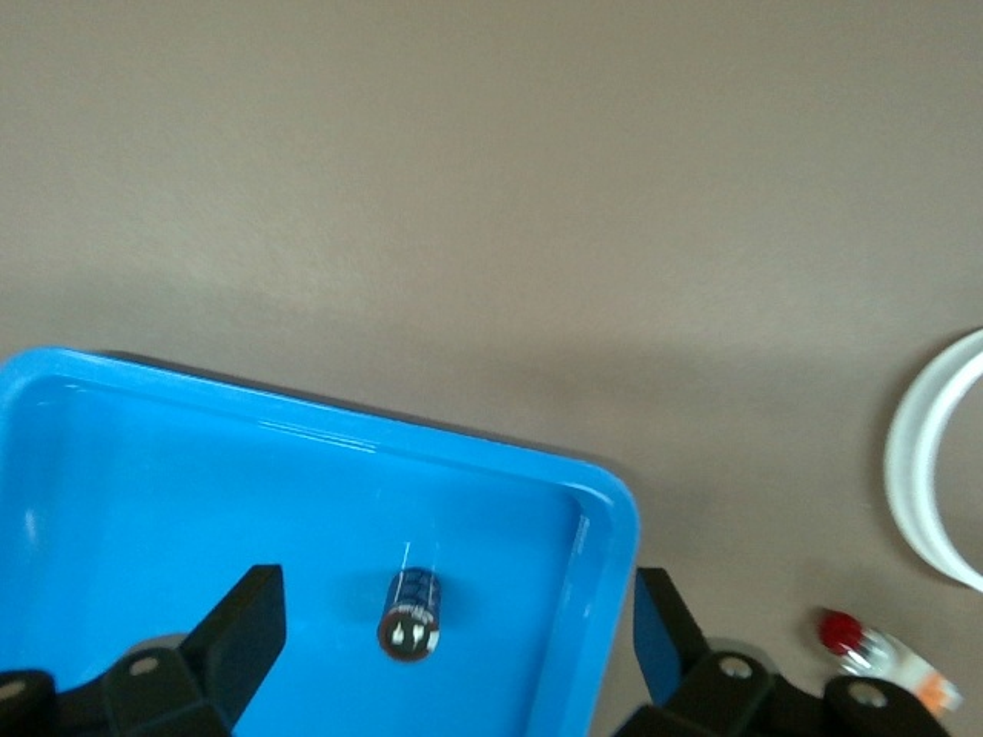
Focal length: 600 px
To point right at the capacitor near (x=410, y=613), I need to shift 31 millimeters to the left and 63 millimeters down.
